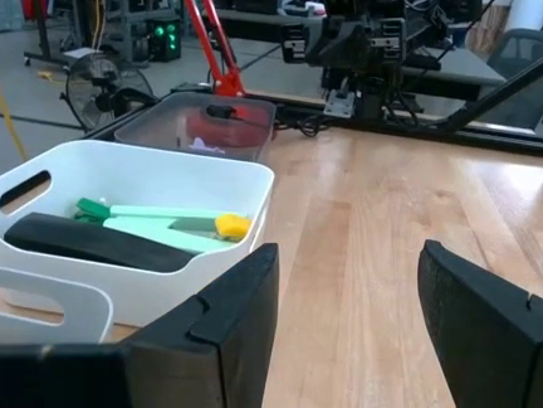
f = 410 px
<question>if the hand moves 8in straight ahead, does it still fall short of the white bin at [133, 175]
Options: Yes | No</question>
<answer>Yes</answer>
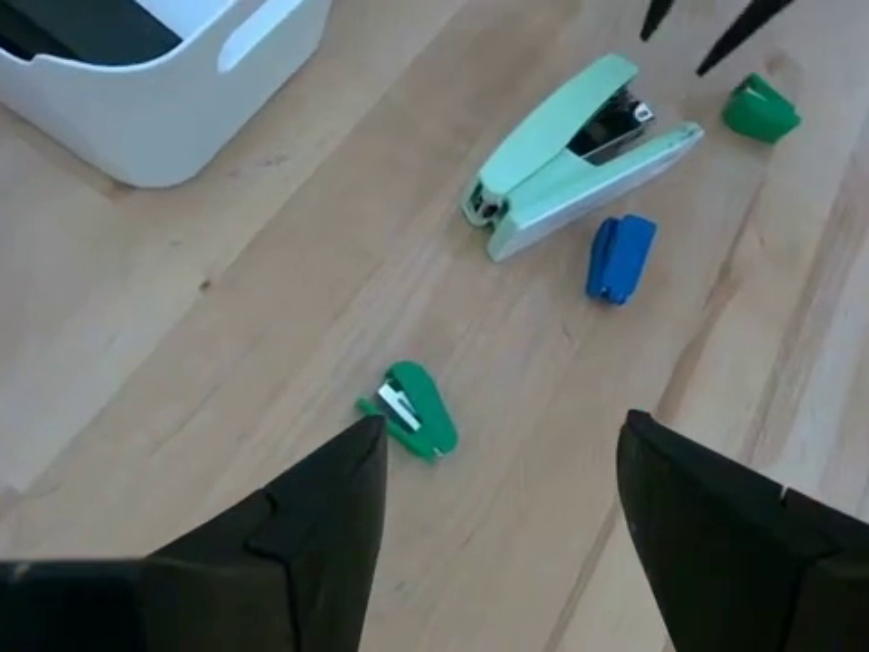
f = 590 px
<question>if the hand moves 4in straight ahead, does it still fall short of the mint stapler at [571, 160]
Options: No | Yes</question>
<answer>Yes</answer>
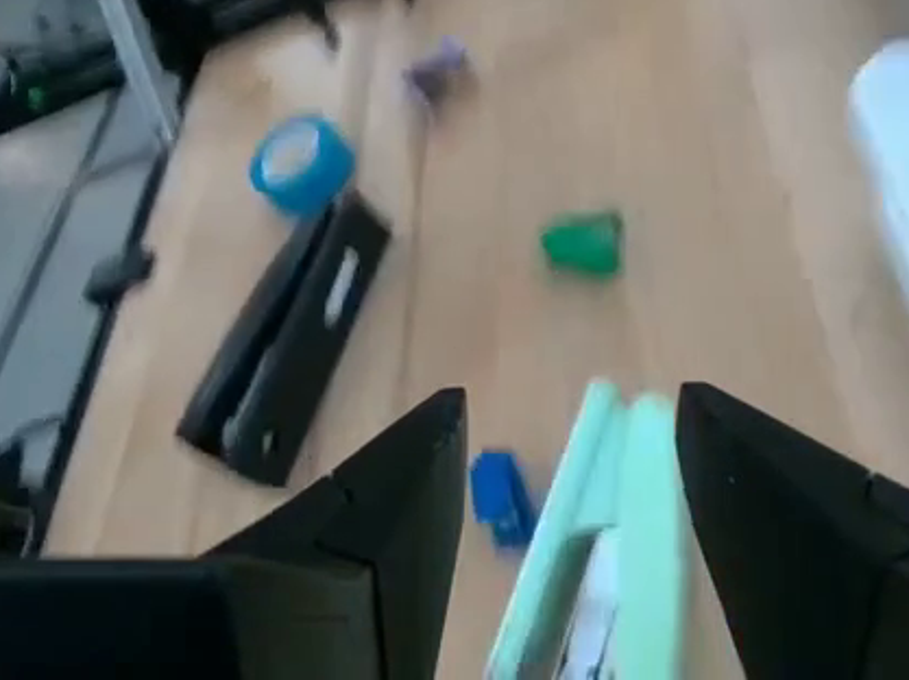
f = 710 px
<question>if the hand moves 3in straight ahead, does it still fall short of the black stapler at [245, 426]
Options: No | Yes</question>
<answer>Yes</answer>
